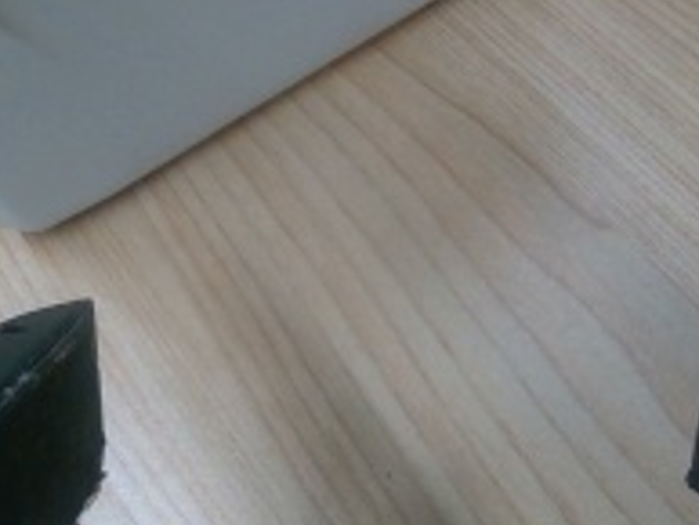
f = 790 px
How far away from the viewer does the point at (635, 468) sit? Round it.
Approx. 15 cm
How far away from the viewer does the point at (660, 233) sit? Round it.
Approx. 17 cm
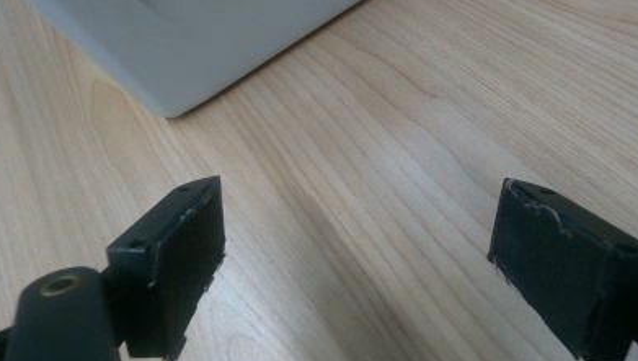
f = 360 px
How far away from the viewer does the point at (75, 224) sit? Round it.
Approx. 17 cm
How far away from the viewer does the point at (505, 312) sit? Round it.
Approx. 12 cm
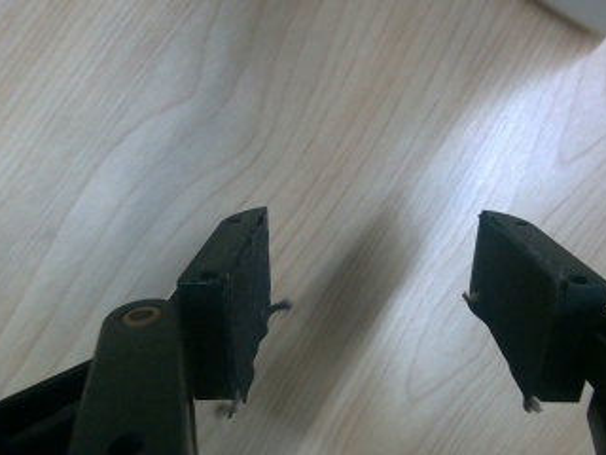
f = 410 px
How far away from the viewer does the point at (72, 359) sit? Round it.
Approx. 14 cm
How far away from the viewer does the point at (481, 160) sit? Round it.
Approx. 13 cm
